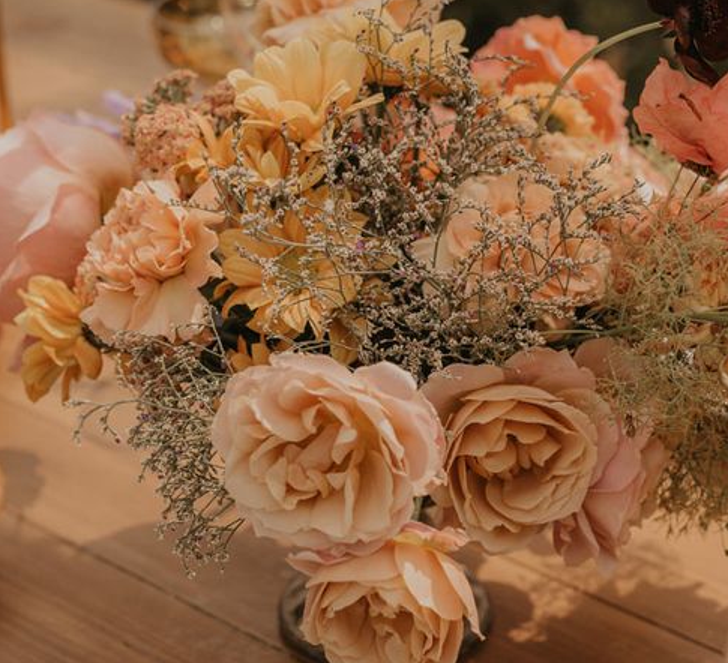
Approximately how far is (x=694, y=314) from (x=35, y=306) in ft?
1.09

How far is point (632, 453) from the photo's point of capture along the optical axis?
30.1 inches

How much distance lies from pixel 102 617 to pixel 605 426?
14.0 inches

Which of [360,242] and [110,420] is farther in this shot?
[110,420]

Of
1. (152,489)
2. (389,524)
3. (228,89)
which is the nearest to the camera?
(389,524)

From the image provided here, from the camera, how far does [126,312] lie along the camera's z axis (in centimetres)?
78

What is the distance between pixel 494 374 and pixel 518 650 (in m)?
0.23

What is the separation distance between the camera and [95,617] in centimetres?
96

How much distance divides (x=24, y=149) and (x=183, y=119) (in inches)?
4.2

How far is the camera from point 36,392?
86cm

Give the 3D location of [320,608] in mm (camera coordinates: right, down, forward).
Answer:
(-20, 127, 746)

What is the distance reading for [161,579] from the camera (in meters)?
0.99

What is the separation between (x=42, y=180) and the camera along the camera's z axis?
0.86 metres

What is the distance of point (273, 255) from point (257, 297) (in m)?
0.02

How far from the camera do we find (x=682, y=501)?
815mm

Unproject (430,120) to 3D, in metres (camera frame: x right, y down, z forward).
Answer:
(0.03, -0.11, 0.81)

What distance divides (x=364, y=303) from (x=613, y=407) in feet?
0.42

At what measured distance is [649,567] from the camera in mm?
975

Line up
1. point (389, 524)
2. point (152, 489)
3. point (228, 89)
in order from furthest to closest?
point (152, 489), point (228, 89), point (389, 524)

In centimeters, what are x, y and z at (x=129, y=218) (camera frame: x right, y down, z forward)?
(-11, -5, 78)

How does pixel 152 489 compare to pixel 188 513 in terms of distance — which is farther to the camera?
pixel 152 489

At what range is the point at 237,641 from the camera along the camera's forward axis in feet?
3.05

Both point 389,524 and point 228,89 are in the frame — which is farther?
point 228,89
